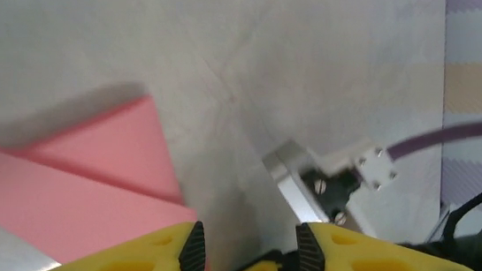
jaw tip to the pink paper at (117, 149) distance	9.1 cm.
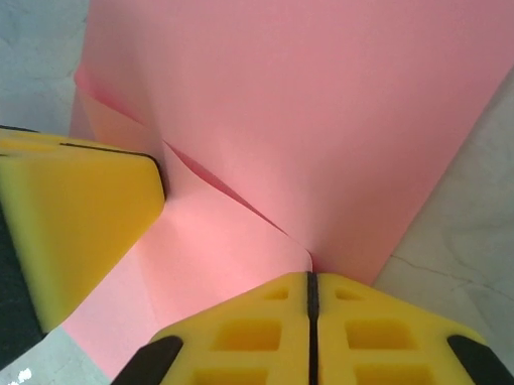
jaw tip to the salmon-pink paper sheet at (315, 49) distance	5.6 cm.
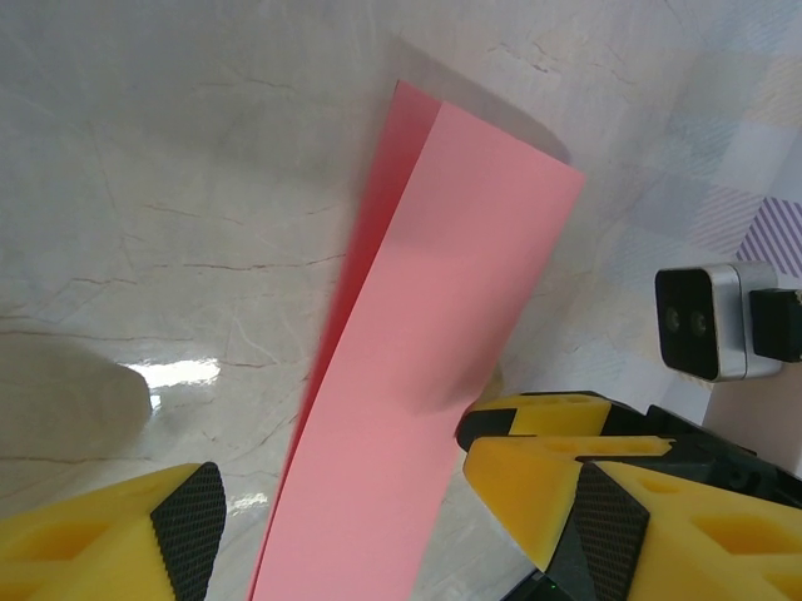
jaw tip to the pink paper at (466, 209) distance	8.4 cm.
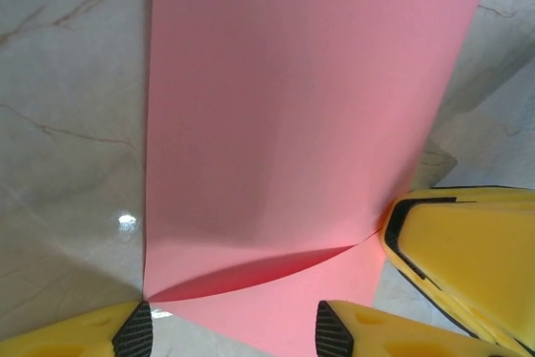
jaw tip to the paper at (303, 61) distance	6.4 cm.
